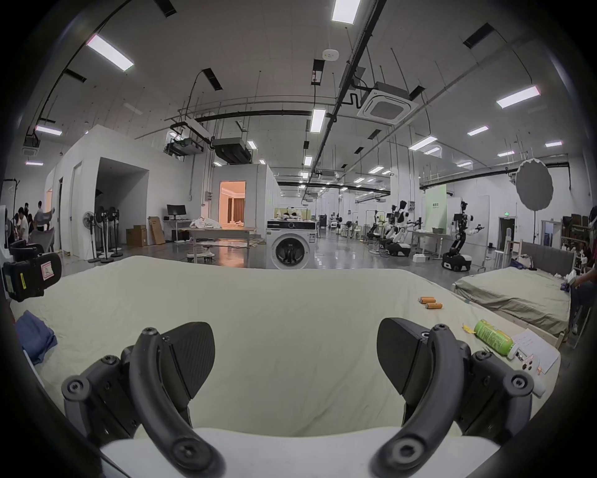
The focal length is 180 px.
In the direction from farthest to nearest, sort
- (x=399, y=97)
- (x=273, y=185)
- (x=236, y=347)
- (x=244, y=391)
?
1. (x=273, y=185)
2. (x=399, y=97)
3. (x=236, y=347)
4. (x=244, y=391)

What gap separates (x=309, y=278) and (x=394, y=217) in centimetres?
550.9

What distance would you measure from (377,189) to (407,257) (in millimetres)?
4827

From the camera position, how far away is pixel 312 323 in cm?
48.3

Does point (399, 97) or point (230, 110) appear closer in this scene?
point (399, 97)

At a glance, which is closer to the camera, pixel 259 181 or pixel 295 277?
pixel 295 277

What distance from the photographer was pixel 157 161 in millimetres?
4162

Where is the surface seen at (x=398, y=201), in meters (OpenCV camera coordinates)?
(3.979, -1.508, 6.272)

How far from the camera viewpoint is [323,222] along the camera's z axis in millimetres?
8100

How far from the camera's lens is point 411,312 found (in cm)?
50.6

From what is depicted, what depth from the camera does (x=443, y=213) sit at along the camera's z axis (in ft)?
12.64

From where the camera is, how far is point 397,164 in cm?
613.9

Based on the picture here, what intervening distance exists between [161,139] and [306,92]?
21.107ft

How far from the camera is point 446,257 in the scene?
3041 mm

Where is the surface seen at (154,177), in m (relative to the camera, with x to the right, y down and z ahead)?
(-4.588, -1.961, 4.178)

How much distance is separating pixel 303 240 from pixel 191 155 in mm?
6562

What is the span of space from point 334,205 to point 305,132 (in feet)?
12.72

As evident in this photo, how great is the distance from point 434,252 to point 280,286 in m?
5.86

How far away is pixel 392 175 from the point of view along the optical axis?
21.560ft

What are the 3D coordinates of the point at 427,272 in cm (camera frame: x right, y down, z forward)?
(254.9, 65.5, 288.0)

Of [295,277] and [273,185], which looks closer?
[295,277]

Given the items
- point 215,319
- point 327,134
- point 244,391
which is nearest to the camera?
point 244,391

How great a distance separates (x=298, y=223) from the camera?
207.8cm
